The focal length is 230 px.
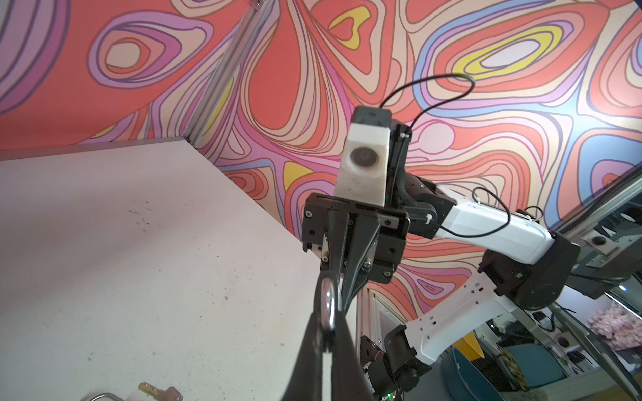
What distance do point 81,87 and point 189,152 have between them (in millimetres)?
266

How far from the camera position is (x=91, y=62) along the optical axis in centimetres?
40.0

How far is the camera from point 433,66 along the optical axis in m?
0.578

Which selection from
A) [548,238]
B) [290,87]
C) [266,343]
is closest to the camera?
[548,238]

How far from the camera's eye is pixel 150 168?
0.528 meters

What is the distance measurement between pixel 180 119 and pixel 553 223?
3.681 feet

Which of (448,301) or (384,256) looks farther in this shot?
(448,301)

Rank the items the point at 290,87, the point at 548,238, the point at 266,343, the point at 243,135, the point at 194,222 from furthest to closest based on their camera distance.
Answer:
the point at 243,135 → the point at 290,87 → the point at 194,222 → the point at 266,343 → the point at 548,238

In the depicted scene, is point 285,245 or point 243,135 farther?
point 243,135

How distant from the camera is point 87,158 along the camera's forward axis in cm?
44.3

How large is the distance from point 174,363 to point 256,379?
0.127m

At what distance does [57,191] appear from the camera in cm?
36.8

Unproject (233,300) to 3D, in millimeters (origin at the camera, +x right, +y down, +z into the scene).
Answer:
(-167, 178, 436)

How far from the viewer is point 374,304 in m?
0.764

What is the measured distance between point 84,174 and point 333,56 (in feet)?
1.978

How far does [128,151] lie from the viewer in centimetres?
51.9

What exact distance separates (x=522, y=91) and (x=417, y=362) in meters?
0.647

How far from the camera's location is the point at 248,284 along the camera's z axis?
48.8cm

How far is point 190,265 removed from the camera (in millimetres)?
428

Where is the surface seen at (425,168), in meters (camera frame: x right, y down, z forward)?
(0.307, -0.087, 0.657)

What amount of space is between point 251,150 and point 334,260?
64.2 cm

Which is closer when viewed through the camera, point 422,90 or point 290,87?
point 422,90

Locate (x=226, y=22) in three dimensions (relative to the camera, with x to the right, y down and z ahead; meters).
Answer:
(-0.242, -0.426, 0.577)
